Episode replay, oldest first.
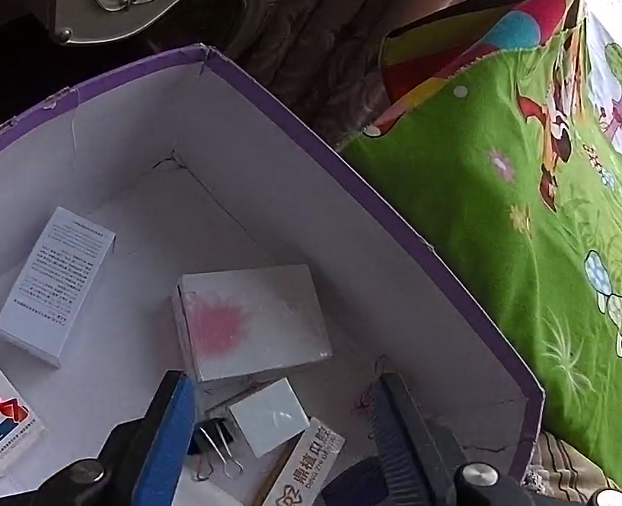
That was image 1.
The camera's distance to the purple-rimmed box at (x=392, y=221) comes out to 26 centimetres.
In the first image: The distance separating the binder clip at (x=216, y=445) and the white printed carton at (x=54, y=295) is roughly 13 centimetres.
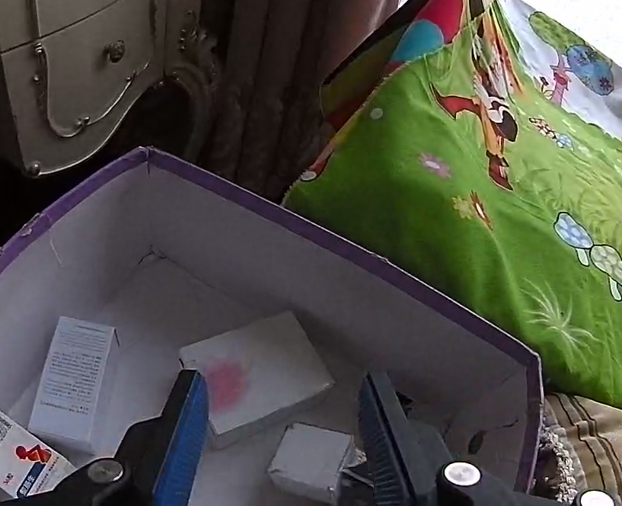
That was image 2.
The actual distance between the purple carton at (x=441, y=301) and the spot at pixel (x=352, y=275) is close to 6 centimetres.
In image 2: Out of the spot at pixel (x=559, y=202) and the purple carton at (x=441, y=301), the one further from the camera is the spot at pixel (x=559, y=202).
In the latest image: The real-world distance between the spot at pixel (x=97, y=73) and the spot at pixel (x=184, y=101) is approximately 27 centimetres.
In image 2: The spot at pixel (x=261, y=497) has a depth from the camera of 28 centimetres.
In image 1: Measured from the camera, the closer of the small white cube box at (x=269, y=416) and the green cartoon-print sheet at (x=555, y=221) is the small white cube box.
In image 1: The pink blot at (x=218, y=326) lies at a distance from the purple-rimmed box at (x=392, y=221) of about 12 centimetres.
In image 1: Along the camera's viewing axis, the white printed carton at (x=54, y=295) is 23 centimetres out.
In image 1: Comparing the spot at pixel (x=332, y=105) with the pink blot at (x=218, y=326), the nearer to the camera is the pink blot at (x=218, y=326).
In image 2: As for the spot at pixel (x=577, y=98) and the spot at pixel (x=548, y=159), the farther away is the spot at pixel (x=577, y=98).
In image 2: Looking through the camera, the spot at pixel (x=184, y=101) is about 75 centimetres away.
